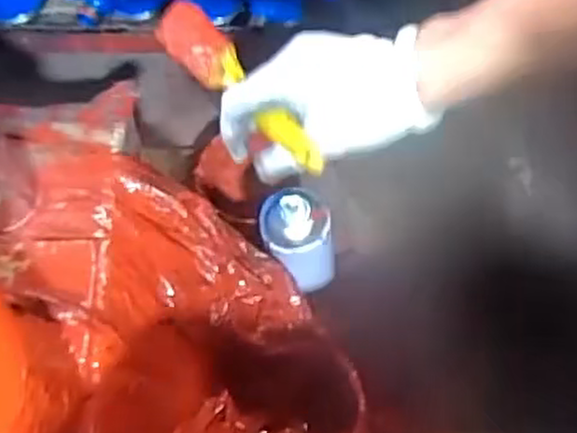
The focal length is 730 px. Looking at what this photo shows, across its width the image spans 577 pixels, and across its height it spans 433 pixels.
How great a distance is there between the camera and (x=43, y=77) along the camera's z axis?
945 millimetres

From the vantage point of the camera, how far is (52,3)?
2.765 ft

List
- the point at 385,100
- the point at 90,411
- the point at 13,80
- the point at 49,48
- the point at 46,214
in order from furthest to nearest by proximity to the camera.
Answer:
the point at 13,80 > the point at 49,48 > the point at 46,214 > the point at 90,411 > the point at 385,100

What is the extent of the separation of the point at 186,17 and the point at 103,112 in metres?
0.167

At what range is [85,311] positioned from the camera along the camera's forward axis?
559mm

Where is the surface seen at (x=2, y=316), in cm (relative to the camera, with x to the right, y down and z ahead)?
(-18.4, 6.5, 48.2)

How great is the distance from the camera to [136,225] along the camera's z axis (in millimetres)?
615

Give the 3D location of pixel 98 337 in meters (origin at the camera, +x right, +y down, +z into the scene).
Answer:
(-0.143, 0.091, 0.556)

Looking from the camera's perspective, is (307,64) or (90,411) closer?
(307,64)

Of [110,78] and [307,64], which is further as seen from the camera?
[110,78]

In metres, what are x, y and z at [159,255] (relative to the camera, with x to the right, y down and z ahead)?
(-0.112, 0.035, 0.641)

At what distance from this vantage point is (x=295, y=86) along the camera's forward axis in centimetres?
46.9

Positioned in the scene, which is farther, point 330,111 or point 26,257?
point 26,257

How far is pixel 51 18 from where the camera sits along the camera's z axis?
851 mm

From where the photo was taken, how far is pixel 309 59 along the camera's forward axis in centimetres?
47.0

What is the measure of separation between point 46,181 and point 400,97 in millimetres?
317

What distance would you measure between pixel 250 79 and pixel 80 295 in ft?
0.709

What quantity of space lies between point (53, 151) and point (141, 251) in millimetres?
109

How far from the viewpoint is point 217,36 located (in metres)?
0.512

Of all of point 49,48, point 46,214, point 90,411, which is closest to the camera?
point 90,411

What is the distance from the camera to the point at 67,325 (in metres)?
0.560

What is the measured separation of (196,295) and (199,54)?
8.88 inches

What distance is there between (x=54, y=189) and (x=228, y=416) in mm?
240
